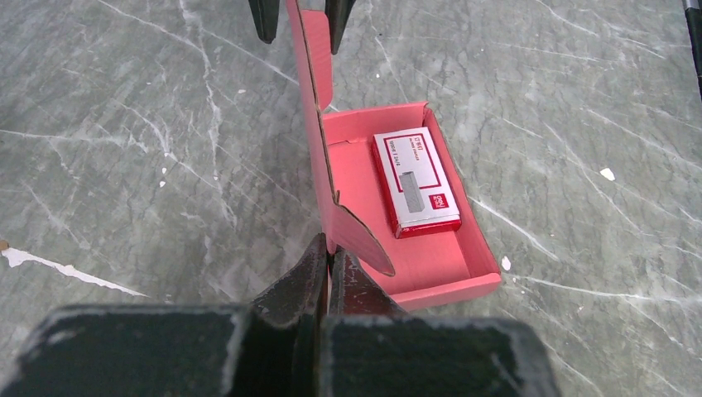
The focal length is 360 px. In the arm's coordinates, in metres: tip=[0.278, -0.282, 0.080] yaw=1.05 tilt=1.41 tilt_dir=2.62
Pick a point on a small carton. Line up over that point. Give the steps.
Small carton: at (417, 184)
Spot straight below the gripper: (335, 242)
Offset right in the picture ≈ 0.046 m
Offset up in the picture ≈ 0.060 m
Picture right, in the arm's axes = (cos(yaw), sin(yaw)) = (cos(1.05), sin(1.05)) = (0.498, 0.867)
Picture up, in the arm's axes = (-sin(yaw), cos(yaw)) = (-0.867, 0.498)
Move = offset right × picture right + offset up × picture up = 0.046 × (0.498, 0.867) + 0.060 × (-0.867, 0.498) = (-0.029, 0.070) m
Target = tip + move = (0.278, -0.282) + (-0.029, 0.070) = (0.249, -0.212) m
Distance to move = √((-0.029)² + 0.070²) = 0.076 m
Already lined up (within 0.02 m)? 0.076 ≥ 0.02, so no
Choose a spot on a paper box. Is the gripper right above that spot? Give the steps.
Paper box: at (364, 189)
Spot straight below the gripper: (335, 242)
Offset right in the picture ≈ 0.014 m
Offset up in the picture ≈ 0.064 m
Picture right, in the arm's axes = (cos(yaw), sin(yaw)) = (cos(1.05), sin(1.05)) = (0.498, 0.867)
Picture up, in the arm's axes = (-sin(yaw), cos(yaw)) = (-0.867, 0.498)
Move = offset right × picture right + offset up × picture up = 0.014 × (0.498, 0.867) + 0.064 × (-0.867, 0.498) = (-0.049, 0.044) m
Target = tip + move = (0.278, -0.282) + (-0.049, 0.044) = (0.229, -0.238) m
Distance to move = √((-0.049)² + 0.044²) = 0.066 m
Lined up (within 0.02 m)? 0.066 ≥ 0.02, so no
